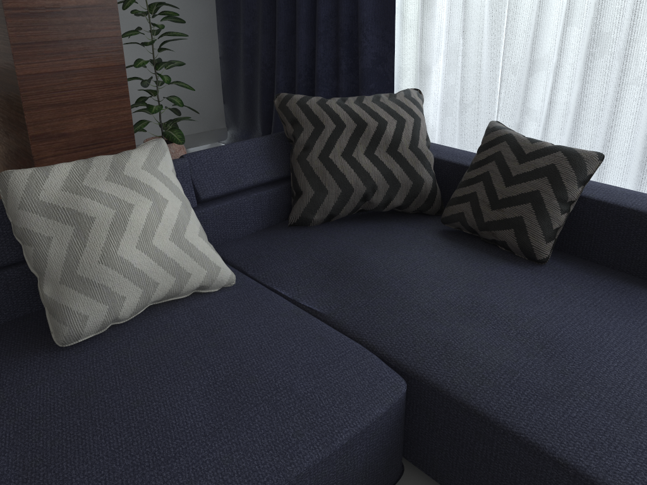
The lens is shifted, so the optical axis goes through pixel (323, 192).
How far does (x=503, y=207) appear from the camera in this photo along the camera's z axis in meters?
1.75

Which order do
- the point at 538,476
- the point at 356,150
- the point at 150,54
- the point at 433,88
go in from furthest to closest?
1. the point at 150,54
2. the point at 433,88
3. the point at 356,150
4. the point at 538,476

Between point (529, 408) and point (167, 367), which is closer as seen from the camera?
point (529, 408)

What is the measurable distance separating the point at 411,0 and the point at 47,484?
2.54 metres

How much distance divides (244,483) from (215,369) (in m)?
0.30

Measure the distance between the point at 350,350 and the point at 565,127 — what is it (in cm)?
160

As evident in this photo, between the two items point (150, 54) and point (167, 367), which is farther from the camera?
point (150, 54)

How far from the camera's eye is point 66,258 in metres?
1.34

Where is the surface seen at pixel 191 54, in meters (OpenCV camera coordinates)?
(-0.92, -0.96, 3.88)

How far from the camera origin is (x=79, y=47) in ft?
7.77

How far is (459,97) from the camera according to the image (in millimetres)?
2695

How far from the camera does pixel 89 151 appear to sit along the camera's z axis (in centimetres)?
251

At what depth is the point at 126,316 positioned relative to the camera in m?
1.38

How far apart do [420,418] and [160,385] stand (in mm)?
590

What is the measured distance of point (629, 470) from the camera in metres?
1.00

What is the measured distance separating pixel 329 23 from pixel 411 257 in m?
1.87

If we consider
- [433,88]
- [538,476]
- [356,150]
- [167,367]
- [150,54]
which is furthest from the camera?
[150,54]

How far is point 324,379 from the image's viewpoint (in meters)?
1.24

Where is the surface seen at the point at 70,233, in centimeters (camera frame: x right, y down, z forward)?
(-61, 10, 136)

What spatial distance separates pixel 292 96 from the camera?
204 cm

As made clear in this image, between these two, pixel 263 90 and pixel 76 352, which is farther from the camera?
pixel 263 90

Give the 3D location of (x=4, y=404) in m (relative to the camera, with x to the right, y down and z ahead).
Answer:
(-0.67, 0.44, 1.16)

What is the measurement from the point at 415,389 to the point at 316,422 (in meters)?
0.27
